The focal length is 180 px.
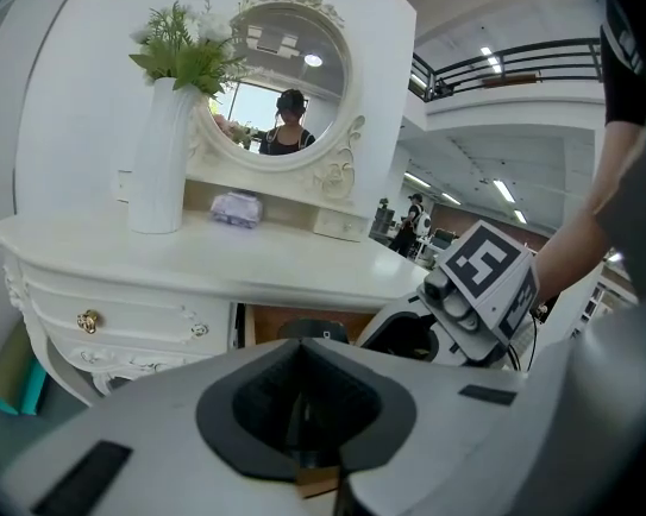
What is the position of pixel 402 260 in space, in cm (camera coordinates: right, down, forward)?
(24.1, 1.0, 53.0)

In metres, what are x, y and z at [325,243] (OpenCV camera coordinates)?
(0.006, -0.037, 0.451)

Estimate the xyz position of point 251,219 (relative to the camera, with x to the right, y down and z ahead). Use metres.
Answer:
(-0.152, -0.083, 0.357)

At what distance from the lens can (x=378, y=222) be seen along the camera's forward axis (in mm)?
4290

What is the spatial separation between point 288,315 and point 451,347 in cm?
19.2

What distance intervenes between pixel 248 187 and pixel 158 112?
0.856ft

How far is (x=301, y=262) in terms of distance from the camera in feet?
0.967

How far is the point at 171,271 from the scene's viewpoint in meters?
0.150

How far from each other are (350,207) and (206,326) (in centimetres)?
57.0

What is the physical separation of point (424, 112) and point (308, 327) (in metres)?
3.546

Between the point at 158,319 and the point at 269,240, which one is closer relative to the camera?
the point at 158,319

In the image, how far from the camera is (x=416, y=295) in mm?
199

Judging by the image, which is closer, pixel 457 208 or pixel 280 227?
pixel 280 227

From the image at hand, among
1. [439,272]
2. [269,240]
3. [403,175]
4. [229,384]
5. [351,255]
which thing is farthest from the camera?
[403,175]

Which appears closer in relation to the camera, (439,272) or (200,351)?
(439,272)

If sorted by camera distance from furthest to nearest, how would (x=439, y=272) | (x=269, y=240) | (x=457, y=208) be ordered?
(x=457, y=208) → (x=269, y=240) → (x=439, y=272)

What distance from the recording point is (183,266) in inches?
6.51

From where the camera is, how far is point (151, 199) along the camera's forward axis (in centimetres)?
18.1

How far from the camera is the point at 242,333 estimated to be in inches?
9.16

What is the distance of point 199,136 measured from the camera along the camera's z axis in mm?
366

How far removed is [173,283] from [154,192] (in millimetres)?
153

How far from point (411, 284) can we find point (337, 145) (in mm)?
467

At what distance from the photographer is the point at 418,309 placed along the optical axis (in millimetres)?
185
